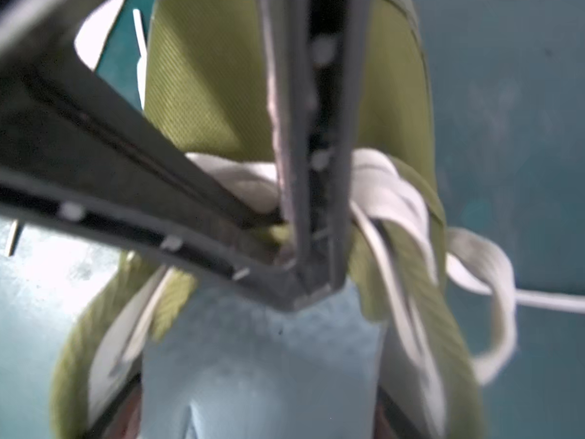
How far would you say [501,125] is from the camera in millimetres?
170

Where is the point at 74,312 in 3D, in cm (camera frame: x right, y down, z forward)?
(-10.6, 4.2, 14.3)

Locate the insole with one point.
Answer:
[258,377]

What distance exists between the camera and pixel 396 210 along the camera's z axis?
0.234 feet

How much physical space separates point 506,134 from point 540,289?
0.232 feet

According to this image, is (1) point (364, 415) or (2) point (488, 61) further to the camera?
(2) point (488, 61)

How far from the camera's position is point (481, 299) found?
0.572 ft

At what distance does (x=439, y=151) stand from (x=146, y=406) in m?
0.155

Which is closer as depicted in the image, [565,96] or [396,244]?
[396,244]

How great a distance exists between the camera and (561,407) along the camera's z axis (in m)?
0.184

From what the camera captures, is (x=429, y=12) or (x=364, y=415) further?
(x=429, y=12)

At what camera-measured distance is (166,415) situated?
0.077 m

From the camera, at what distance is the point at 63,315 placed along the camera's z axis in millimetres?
143

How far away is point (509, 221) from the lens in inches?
6.85

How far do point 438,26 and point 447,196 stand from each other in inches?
2.88

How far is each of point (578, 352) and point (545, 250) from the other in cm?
4.9

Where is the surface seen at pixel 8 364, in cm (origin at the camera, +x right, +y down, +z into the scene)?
(-13.9, 6.7, 14.0)

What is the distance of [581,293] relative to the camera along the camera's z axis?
182 millimetres
